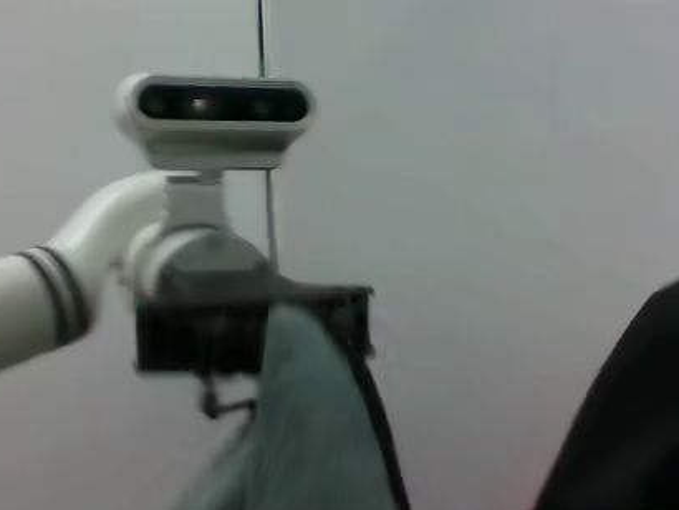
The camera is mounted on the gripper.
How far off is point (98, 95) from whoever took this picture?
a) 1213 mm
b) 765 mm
b)
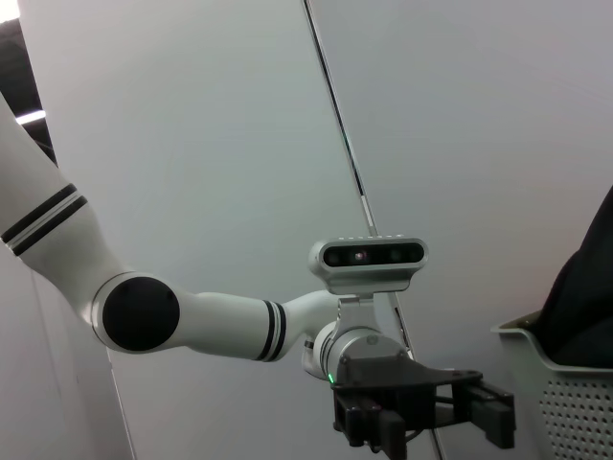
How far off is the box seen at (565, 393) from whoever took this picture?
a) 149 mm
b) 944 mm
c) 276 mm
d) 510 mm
d)
